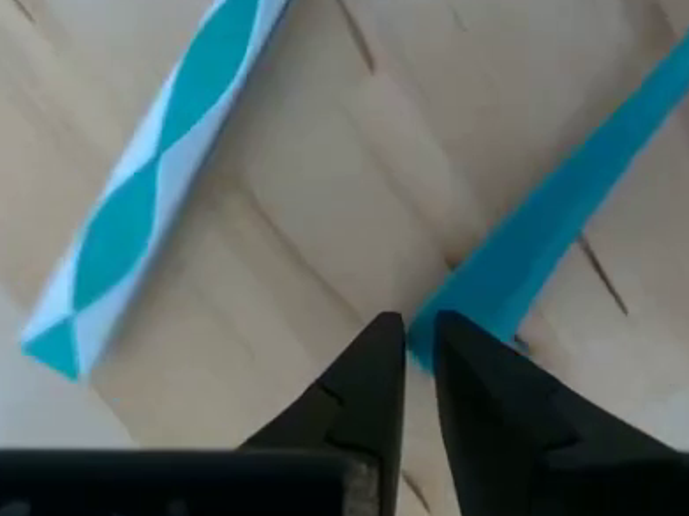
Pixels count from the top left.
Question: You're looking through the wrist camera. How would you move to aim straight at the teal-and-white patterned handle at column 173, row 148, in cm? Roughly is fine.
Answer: left 4 cm, then up 4 cm

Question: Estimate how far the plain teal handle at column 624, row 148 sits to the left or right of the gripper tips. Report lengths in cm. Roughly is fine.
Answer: right 3 cm

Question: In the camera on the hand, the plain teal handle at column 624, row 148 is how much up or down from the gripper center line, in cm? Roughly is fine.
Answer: up 4 cm

